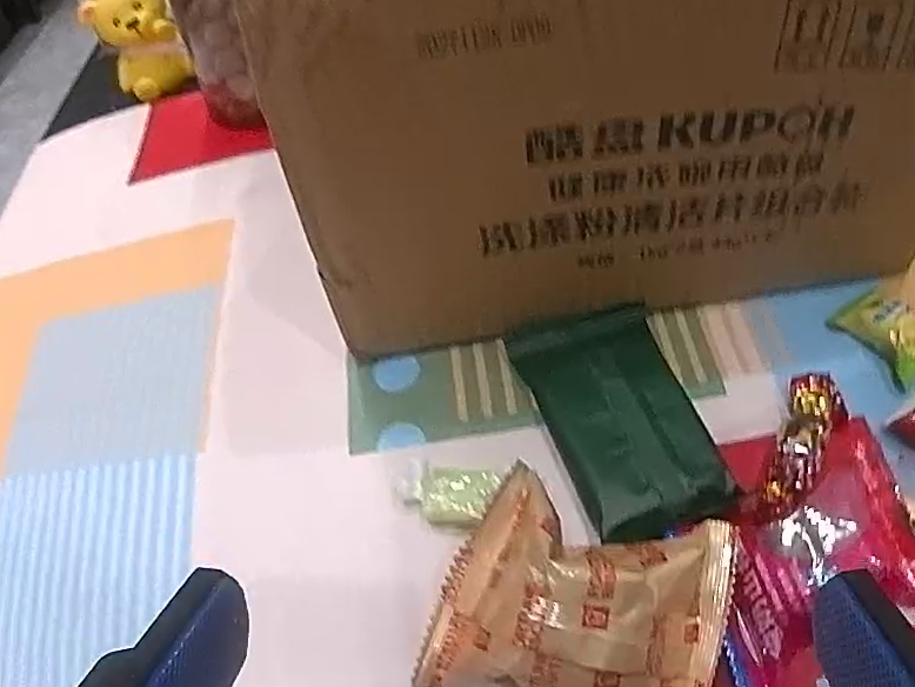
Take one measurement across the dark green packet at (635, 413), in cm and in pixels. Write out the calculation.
Actual size ≈ 4.6 cm
Endpoints: (560, 452), (683, 390)
Apparent size = √((683 - 560)² + (452 - 390)²) = 138 px
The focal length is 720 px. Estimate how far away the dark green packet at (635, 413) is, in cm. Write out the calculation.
Distance from the camera = focal length × actual size / apparent size = 720 × 4.6 / 138 = 24.0 cm
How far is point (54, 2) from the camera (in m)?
1.575
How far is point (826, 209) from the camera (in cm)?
23.0
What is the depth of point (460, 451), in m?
0.240
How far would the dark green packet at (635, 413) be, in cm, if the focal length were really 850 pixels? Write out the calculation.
Distance from the camera = focal length × actual size / apparent size = 850 × 4.6 / 138 = 28.3 cm
